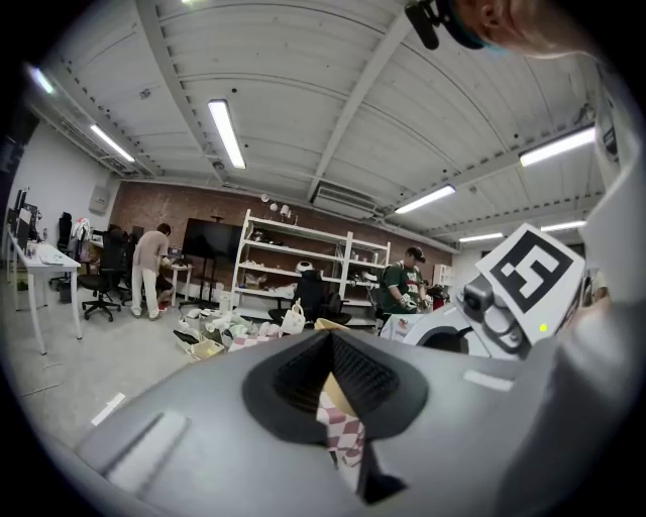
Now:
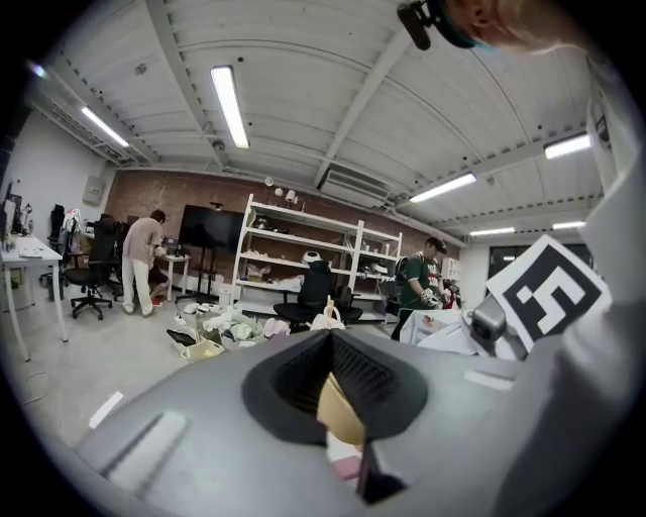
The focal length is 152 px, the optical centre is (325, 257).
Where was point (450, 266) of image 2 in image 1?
[442, 272]
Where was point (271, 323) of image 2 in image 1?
[265, 326]
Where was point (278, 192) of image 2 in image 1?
[273, 207]
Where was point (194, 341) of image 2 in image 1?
[197, 341]
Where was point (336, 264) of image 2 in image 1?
[328, 272]
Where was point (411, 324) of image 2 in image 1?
[389, 327]
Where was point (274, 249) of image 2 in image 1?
[269, 260]
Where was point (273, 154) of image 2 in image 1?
[268, 172]
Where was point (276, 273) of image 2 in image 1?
[271, 281]
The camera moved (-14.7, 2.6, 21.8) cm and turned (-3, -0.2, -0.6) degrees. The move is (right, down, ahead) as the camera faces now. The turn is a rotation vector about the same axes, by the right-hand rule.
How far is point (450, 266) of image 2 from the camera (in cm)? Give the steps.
Same point in image 1: (442, 272)
Lens distortion: too large to triangulate
Depth ~ 393.4 cm
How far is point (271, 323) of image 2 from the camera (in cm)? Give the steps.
Same point in image 1: (265, 326)
Lens distortion: small
Without the rotation = (265, 326) rotated by (3, 0.2, 0.6) degrees = (266, 316)
Disparity in y = 316 - 323 = -7 px, too small to triangulate
Depth ~ 163.2 cm
